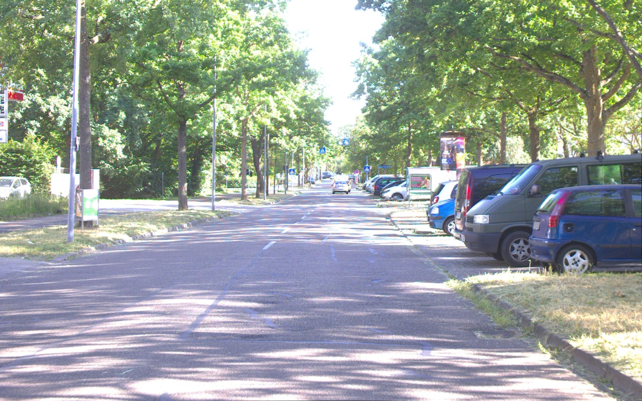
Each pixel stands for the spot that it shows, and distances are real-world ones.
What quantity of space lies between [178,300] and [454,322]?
13.2 ft

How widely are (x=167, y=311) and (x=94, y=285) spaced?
4.63 m

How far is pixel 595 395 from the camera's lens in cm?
854

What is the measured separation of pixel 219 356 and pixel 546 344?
133 inches

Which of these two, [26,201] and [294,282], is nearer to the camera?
[294,282]

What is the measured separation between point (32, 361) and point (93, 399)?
2258 mm

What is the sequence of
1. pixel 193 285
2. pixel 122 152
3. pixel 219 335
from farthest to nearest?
pixel 122 152 → pixel 193 285 → pixel 219 335

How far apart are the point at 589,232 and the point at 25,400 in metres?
11.0

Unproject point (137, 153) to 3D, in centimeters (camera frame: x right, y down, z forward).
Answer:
(-1212, -287, 7639)

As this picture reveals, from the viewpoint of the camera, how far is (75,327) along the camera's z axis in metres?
12.7

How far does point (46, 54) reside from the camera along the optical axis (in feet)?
118

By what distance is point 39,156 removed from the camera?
6108cm

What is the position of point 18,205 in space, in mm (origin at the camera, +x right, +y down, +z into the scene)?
(-11311, 337, 43200)

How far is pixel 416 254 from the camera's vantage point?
24220mm

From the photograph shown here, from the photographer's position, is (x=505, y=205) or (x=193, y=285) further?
(x=505, y=205)

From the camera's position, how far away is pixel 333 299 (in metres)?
15.1

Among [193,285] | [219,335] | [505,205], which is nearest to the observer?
[219,335]

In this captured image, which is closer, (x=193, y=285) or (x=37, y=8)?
(x=193, y=285)

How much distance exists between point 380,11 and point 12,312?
91.0ft

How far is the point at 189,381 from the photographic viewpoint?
8.84 m

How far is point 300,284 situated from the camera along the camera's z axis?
1721 cm

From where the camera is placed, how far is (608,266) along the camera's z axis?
1733 cm

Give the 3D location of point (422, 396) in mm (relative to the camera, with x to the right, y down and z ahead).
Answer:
(755, 1456, 8380)
